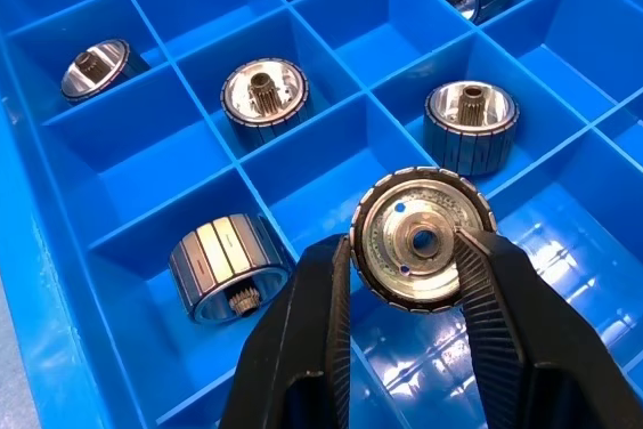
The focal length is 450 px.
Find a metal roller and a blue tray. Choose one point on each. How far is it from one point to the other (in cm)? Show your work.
Metal roller: at (228, 266), depth ≈ 12.9 cm
Blue tray: at (97, 356), depth ≈ 10.2 cm
Gap in the image plane ≈ 2.8 cm
Depth gap = 12.9 − 10.2 = 2.7 cm
Distance = √(gap in the image plane² + depth gap²) = √(2.8² + 2.7²) = 3.9 cm
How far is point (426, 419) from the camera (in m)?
0.135
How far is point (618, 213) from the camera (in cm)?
15.3
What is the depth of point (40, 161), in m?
0.137
